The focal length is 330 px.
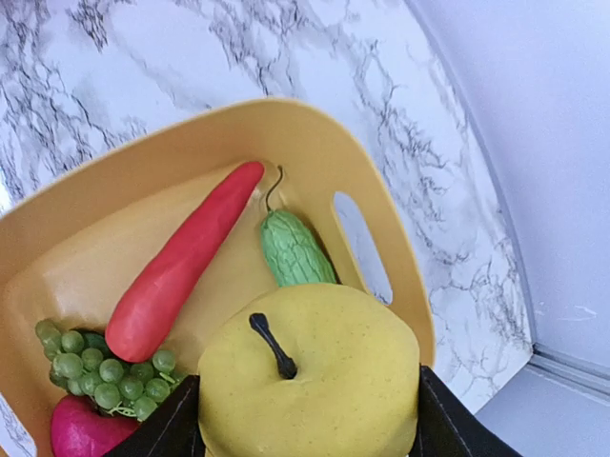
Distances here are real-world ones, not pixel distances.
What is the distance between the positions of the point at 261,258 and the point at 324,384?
19.4cm

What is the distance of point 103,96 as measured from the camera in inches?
8.96

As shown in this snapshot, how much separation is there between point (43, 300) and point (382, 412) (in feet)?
0.902

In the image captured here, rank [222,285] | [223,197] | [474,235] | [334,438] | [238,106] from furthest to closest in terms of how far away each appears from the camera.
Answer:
[474,235]
[222,285]
[223,197]
[238,106]
[334,438]

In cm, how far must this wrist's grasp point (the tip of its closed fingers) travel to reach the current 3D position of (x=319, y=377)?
2.5

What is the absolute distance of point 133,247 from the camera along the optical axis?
23.5 cm

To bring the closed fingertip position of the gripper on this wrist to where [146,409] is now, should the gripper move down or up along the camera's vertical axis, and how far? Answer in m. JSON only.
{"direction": "down", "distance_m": 0.077}

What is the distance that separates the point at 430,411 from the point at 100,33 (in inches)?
13.38

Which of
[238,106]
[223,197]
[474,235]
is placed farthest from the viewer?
[474,235]

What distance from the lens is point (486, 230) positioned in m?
0.331

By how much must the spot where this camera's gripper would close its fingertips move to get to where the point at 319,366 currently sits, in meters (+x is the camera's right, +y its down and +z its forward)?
(0.005, -0.017, -0.016)

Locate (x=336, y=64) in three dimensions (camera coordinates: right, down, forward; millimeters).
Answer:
(37, -151, 281)

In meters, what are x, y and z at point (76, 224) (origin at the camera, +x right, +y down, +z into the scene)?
(-0.154, -0.001, 0.195)

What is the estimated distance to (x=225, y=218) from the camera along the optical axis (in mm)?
221

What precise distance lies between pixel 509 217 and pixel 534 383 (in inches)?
10.10

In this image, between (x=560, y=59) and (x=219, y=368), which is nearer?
(x=219, y=368)

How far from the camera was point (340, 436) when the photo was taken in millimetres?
63

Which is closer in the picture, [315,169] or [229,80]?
[315,169]

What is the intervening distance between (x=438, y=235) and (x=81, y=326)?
1.122ft

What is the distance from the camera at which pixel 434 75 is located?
31.1cm

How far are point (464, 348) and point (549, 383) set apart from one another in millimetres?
194

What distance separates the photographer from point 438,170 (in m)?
0.311

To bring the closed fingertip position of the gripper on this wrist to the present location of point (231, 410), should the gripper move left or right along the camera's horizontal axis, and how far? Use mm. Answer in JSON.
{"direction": "left", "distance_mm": 18}

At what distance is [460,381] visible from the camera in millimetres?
330

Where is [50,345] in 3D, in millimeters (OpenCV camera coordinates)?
(-195, 94, 196)

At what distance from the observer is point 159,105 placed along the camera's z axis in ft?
0.791
